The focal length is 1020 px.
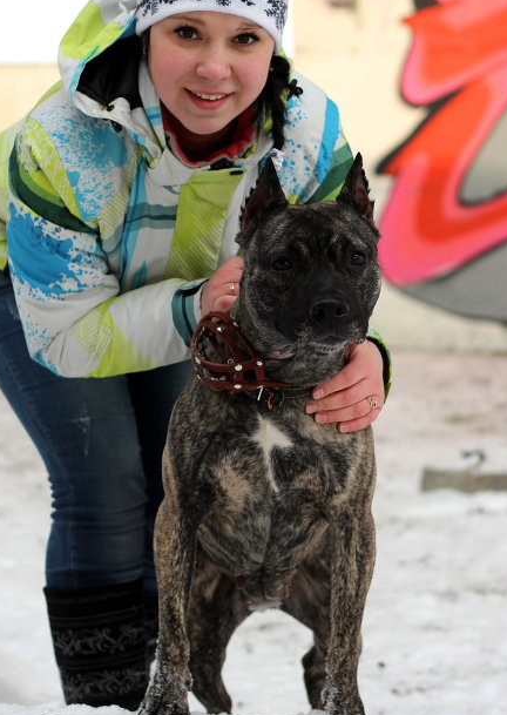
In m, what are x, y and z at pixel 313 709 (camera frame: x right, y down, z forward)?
(0.15, 0.88, 2.60)

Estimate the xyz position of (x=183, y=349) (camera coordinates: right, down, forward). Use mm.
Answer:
(-164, -19, 2401)

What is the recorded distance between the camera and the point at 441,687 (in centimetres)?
343

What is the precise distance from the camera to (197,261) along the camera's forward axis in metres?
2.57

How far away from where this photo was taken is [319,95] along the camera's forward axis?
2624mm

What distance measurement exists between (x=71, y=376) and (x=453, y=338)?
20.0 feet

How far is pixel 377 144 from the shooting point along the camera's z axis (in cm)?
799

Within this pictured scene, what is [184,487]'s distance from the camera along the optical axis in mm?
2218

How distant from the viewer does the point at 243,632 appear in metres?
4.11

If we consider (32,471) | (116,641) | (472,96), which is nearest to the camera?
(116,641)

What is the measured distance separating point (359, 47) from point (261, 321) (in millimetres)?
6247

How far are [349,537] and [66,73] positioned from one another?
1.24 m

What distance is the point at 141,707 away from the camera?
2240 millimetres

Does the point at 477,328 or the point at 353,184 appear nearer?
the point at 353,184

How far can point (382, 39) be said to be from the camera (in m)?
7.86

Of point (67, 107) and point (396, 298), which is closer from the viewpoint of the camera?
point (67, 107)

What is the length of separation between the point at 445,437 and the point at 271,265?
16.0ft

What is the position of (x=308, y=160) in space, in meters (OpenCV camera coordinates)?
(0.13, -0.49, 2.52)

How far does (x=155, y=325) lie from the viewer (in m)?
2.35

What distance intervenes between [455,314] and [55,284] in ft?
20.0

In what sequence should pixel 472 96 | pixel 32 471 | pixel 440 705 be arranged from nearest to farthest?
pixel 440 705, pixel 32 471, pixel 472 96

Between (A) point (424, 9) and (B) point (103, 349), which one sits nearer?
(B) point (103, 349)

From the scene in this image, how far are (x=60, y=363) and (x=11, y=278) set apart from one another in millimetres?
378
